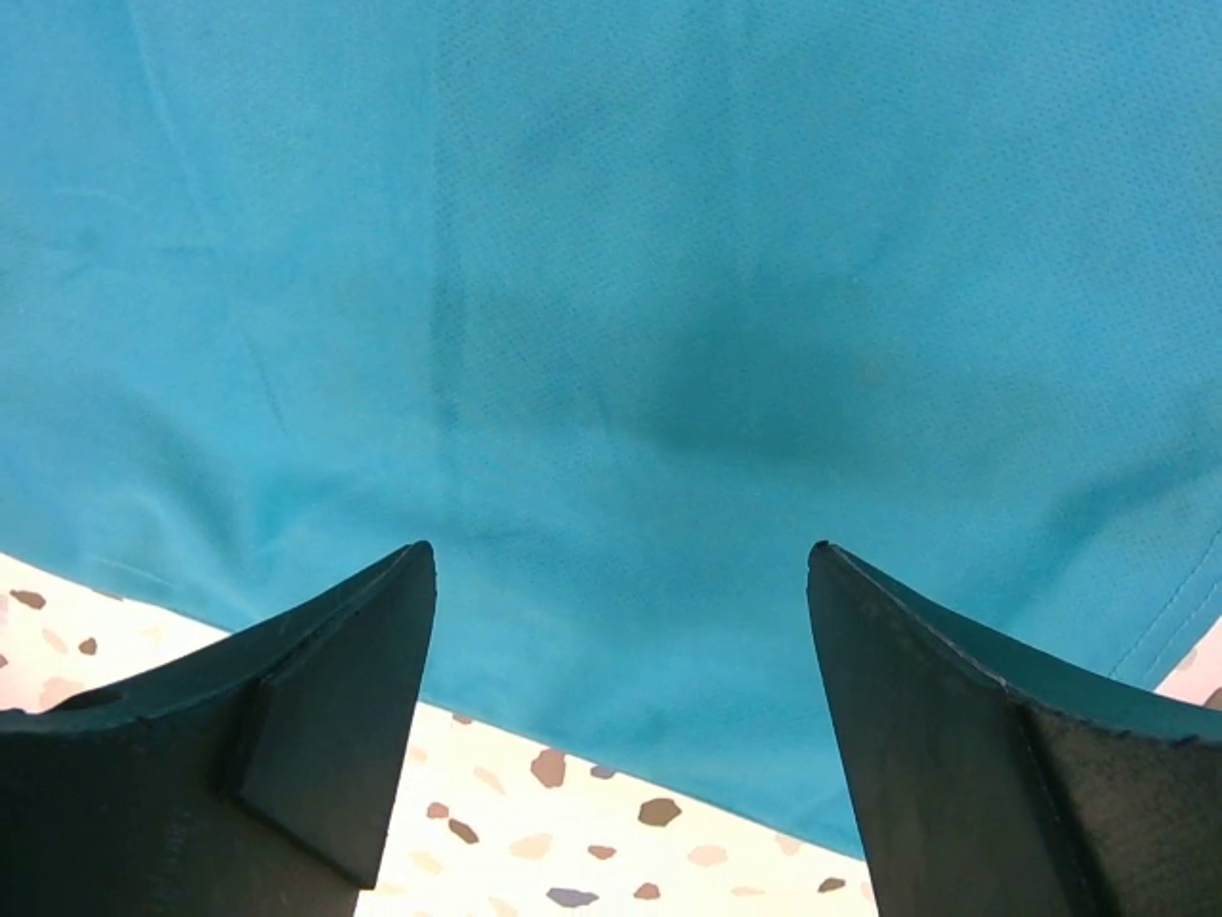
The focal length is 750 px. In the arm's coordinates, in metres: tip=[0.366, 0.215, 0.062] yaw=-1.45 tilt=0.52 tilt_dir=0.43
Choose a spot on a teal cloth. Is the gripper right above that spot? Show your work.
Teal cloth: at (617, 300)
Where the gripper would land: (654, 467)
Offset right in the picture: about -0.009 m
Offset up in the picture: about 0.042 m
Picture right, in the arm's axes = (cos(yaw), sin(yaw)) = (cos(-1.45), sin(-1.45)) = (0.121, -0.993)
Picture up, in the arm's axes = (-sin(yaw), cos(yaw)) = (0.993, 0.121)
Move = offset right * picture right + offset up * picture up = -0.009 * (0.121, -0.993) + 0.042 * (0.993, 0.121) = (0.041, 0.014) m
Goal = tip + move = (0.366, 0.215) + (0.041, 0.014) = (0.407, 0.229) m
Length of the move = sqrt(0.041^2 + 0.014^2) = 0.043 m
Lined up (within 0.02 m)? 0.043 >= 0.02, so no
